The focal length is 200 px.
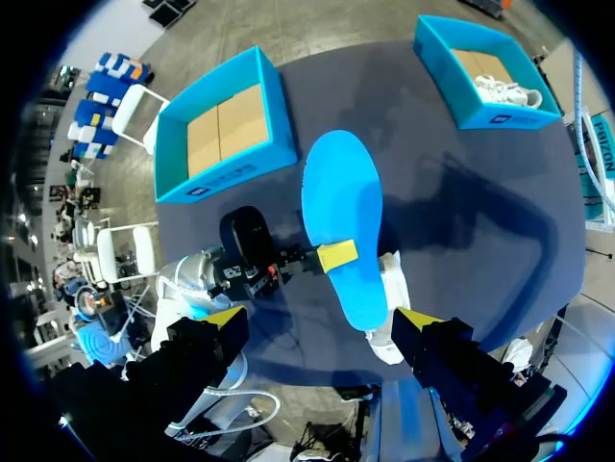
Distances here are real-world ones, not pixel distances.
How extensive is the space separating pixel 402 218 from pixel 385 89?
1.070 ft

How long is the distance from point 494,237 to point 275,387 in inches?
79.35

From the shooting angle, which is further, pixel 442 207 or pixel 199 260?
pixel 442 207

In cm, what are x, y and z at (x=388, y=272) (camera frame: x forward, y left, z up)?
(31.6, -11.1, -5.9)

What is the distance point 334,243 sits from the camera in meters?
0.22

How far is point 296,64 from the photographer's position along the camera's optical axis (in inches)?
16.60

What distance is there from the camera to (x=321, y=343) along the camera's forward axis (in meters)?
0.49

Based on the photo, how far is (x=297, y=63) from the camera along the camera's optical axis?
0.42 metres

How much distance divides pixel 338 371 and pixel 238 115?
782 millimetres

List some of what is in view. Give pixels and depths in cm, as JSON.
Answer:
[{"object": "insole", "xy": [344, 221], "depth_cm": 21.4}, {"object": "shoe", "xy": [393, 285], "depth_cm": 37.2}]

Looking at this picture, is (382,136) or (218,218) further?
(218,218)

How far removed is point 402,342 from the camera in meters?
0.10

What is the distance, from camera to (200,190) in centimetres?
43.5

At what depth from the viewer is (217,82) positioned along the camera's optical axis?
1.224 feet

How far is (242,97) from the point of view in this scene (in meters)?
0.46

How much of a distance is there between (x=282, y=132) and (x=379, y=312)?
372 mm

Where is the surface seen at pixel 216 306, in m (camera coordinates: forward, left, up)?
(0.261, 0.155, -0.104)

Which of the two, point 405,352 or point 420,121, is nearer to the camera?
point 405,352
